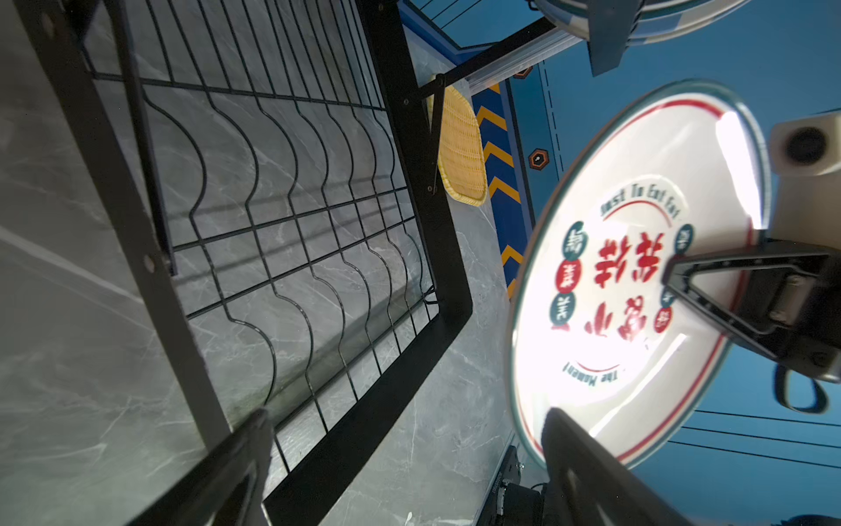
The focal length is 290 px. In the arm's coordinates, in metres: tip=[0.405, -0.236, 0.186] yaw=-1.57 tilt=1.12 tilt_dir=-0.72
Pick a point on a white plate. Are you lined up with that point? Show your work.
White plate: pixel (664, 190)
Spot straight below the gripper: (203, 387)
Gap right in the picture ≈ 0.107 m
Gap up in the picture ≈ 0.096 m
Picture right, in the arm's axes = (cos(yaw), sin(yaw)) = (cos(-1.57), sin(-1.57)) = (0.001, -1.000)
Picture up, in the arm's axes = (-sin(yaw), cos(yaw)) = (1.000, 0.001)
Move = gap right × picture right + gap up × picture up = 0.107 × (0.001, -1.000) + 0.096 × (1.000, 0.001) = (0.096, -0.107) m
Target = tip + move = (0.405, -0.236) + (0.096, -0.107) = (0.501, -0.343) m
Distance to move = √(0.096² + (-0.107)²) = 0.144 m
Lined up (within 0.02 m)? 0.144 ≥ 0.02, so no
